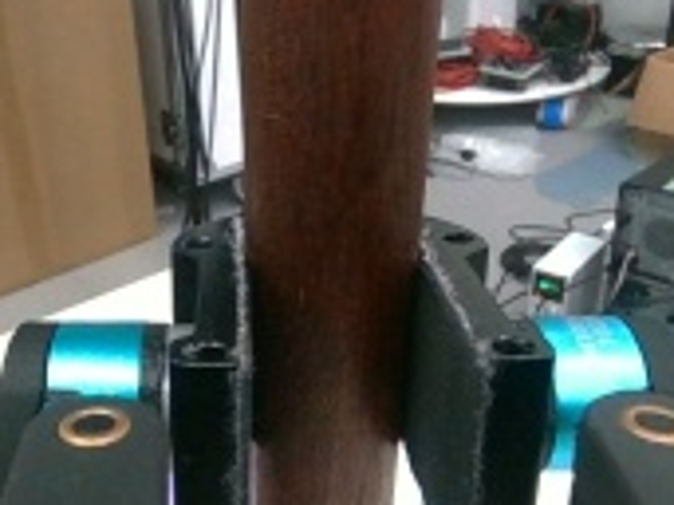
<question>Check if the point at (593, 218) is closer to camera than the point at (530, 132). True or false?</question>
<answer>True</answer>
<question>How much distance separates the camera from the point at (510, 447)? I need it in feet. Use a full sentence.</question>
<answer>The camera is separated from the point at (510, 447) by 0.3 ft.</answer>
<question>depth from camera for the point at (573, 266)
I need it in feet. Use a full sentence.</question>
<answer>The estimated depth of the point at (573, 266) from the camera is 6.1 ft.</answer>
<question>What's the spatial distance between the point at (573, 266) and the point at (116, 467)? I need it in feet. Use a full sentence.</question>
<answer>The point at (573, 266) and the point at (116, 467) sit about 6.2 ft from each other.</answer>
